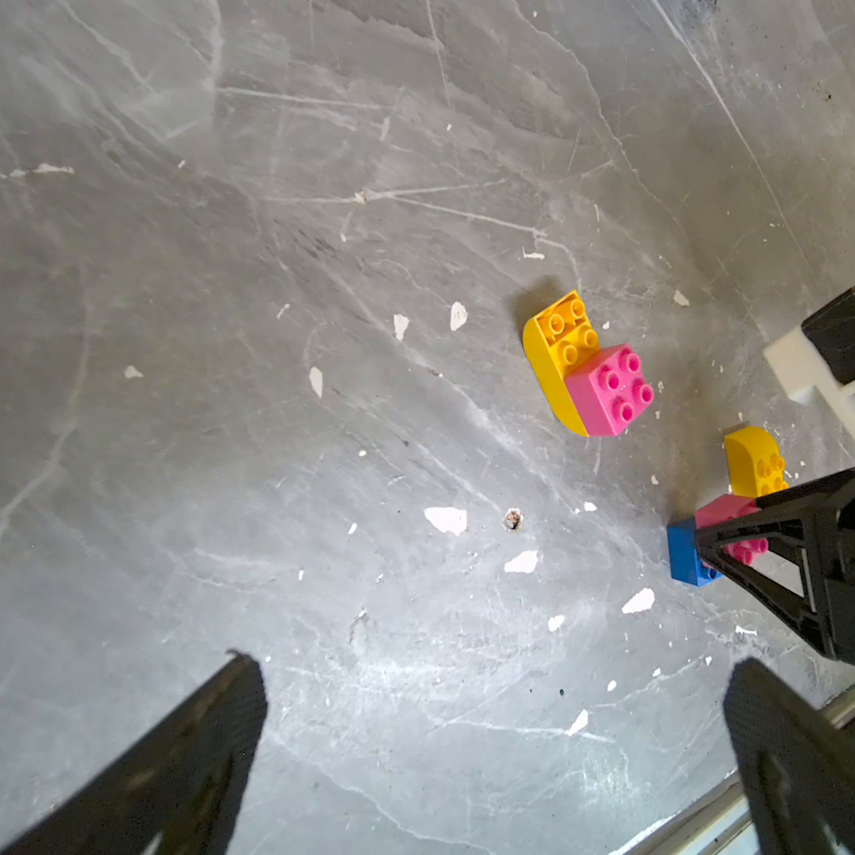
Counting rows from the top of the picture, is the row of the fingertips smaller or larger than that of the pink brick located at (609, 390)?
Larger
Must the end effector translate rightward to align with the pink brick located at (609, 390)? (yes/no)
Yes
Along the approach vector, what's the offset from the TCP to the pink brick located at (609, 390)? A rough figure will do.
0.14 m
